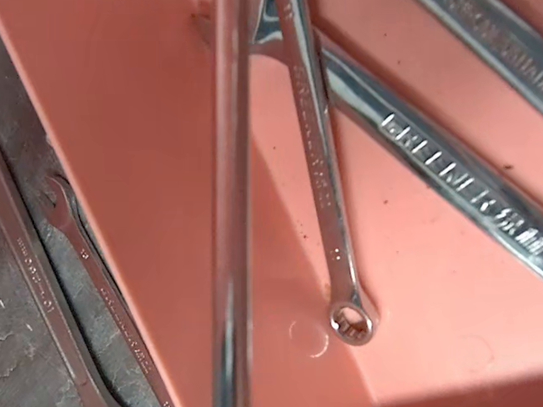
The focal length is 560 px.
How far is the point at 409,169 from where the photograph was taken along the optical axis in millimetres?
198

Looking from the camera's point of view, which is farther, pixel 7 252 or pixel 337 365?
pixel 7 252

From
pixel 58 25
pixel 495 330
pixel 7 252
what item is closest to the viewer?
pixel 58 25

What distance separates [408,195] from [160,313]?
3.70 inches

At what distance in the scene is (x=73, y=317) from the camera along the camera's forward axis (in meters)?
0.329

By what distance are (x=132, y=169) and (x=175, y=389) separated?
2.62 inches

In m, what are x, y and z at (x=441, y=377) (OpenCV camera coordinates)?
(0.063, 0.061, 0.209)

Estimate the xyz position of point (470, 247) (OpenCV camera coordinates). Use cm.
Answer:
(6.6, 1.5, 19.5)

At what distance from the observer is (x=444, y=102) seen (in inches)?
7.52

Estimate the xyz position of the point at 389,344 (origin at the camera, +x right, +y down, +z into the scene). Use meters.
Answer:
(0.045, 0.052, 0.218)

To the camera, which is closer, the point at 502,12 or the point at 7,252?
the point at 502,12

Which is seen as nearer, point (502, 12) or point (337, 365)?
point (502, 12)

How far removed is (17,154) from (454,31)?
24.5 cm

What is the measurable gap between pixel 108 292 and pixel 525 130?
0.713 ft

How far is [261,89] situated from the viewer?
0.736ft

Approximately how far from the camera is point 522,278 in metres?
0.188

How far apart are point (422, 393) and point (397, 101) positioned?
0.102m

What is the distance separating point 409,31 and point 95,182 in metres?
0.109

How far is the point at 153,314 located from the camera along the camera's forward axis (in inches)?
6.62

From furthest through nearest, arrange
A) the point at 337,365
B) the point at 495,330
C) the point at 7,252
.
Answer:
the point at 7,252
the point at 337,365
the point at 495,330

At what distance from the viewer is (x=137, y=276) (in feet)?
0.554

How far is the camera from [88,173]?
0.554ft

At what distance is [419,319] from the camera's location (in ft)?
0.687
